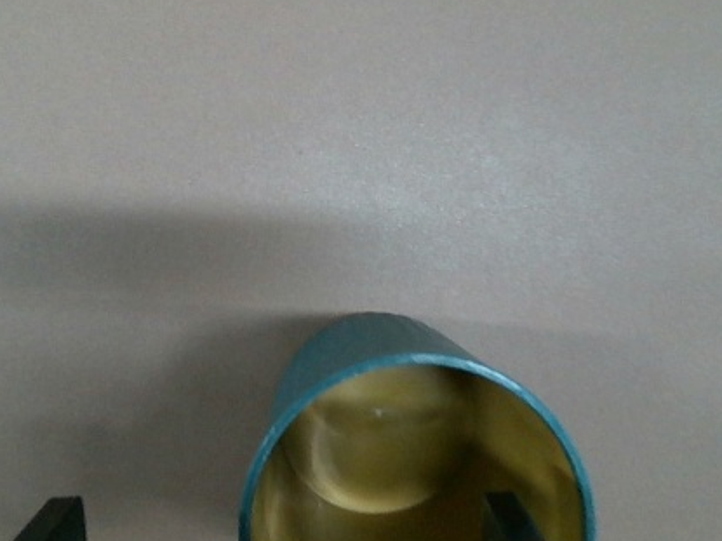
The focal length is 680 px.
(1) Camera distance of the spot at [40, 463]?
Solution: 24.0 cm
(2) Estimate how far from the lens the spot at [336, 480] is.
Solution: 24.3 cm
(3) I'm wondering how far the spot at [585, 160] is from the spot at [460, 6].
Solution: 7.2 cm
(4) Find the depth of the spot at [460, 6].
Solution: 23.9 cm
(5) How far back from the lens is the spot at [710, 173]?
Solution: 25.1 cm
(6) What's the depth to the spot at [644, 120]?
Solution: 24.8 cm
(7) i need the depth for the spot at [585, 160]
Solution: 24.7 cm
